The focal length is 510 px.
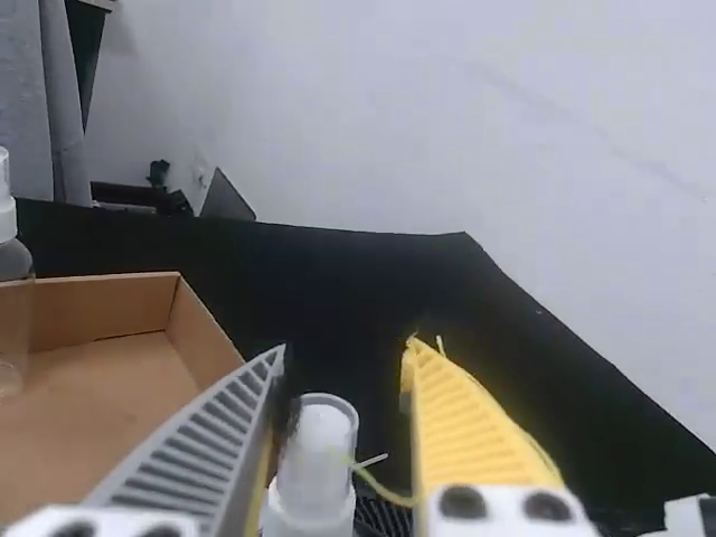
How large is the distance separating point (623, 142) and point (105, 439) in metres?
0.695

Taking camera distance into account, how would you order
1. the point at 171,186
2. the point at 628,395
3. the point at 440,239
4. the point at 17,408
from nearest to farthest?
the point at 17,408, the point at 628,395, the point at 440,239, the point at 171,186

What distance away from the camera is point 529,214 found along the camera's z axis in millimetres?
791

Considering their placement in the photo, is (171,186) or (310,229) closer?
(310,229)

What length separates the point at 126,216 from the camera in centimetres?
49.1

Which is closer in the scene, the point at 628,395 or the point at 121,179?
the point at 628,395

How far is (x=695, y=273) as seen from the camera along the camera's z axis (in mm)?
634

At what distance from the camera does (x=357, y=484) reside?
33.2cm

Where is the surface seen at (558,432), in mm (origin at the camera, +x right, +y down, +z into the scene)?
(199, 160, 476)

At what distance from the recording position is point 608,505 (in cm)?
41.9

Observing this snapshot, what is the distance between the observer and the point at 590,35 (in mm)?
707

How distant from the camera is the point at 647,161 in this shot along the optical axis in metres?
0.665

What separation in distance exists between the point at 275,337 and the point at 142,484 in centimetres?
34.5

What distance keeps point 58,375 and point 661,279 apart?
683mm

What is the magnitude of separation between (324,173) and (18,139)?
0.690 metres

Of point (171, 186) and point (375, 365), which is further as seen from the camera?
point (171, 186)

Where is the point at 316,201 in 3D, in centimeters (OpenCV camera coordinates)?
(-6.8, -13.6, 116.7)

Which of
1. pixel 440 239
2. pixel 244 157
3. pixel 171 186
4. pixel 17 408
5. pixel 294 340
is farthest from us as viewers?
pixel 171 186

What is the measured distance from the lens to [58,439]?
0.926 ft

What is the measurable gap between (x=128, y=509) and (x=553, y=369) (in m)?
0.568

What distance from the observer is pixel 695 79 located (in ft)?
2.041

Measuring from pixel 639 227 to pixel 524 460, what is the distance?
702 millimetres

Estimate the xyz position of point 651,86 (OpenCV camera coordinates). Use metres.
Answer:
(0.395, -0.224, 0.656)
